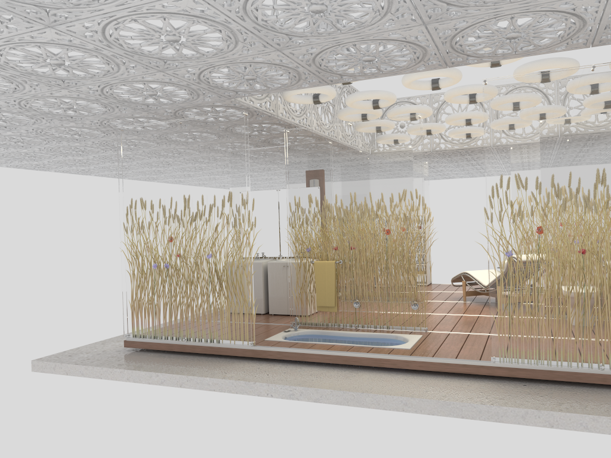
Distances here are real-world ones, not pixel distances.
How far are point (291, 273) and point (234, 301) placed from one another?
4.17ft

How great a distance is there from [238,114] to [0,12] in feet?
8.81

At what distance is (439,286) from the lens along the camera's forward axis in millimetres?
10786

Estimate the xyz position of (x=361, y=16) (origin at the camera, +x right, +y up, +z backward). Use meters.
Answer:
(0.57, 2.17, -5.40)

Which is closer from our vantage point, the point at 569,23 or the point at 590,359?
the point at 569,23

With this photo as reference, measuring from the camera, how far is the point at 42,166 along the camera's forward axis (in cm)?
1140

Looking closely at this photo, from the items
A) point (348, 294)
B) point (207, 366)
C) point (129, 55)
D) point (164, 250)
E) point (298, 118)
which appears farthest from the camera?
point (298, 118)

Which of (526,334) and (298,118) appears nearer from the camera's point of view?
(526,334)

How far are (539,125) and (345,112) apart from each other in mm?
3810

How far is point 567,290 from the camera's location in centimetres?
460

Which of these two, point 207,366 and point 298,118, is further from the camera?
point 298,118

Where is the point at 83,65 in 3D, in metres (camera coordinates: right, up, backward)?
(-1.95, 1.44, -4.66)

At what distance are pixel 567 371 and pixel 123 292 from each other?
4953mm

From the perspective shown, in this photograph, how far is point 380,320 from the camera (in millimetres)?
6549

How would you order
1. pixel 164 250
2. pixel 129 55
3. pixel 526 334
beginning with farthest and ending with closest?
1. pixel 164 250
2. pixel 526 334
3. pixel 129 55

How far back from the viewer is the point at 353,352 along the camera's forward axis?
544cm

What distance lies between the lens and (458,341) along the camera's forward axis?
5.79m

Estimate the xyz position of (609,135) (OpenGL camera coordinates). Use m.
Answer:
(2.56, 0.79, -4.46)

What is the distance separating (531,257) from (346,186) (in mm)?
2595

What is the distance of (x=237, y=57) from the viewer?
15.0ft

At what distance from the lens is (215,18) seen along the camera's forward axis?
3.73 meters

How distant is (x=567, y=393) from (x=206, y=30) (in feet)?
13.6

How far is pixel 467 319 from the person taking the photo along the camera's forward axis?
7.07 metres
